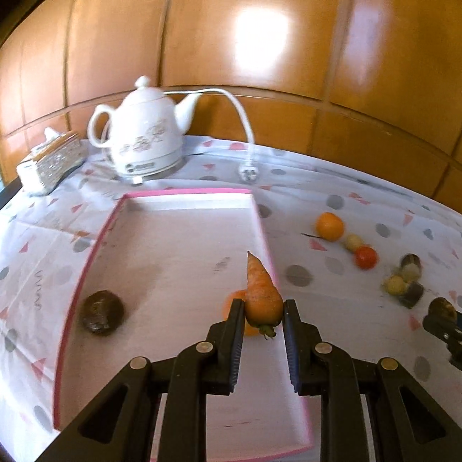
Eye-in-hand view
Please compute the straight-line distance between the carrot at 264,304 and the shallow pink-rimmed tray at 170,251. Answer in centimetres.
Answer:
16.2 centimetres
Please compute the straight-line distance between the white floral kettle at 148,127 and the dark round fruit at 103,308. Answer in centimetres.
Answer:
29.4 centimetres
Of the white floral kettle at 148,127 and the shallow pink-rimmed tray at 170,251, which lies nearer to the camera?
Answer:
the shallow pink-rimmed tray
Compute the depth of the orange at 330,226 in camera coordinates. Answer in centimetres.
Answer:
27.5 centimetres
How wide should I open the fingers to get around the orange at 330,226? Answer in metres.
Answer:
0.041 metres
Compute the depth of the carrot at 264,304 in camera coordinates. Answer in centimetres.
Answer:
11.2 centimetres
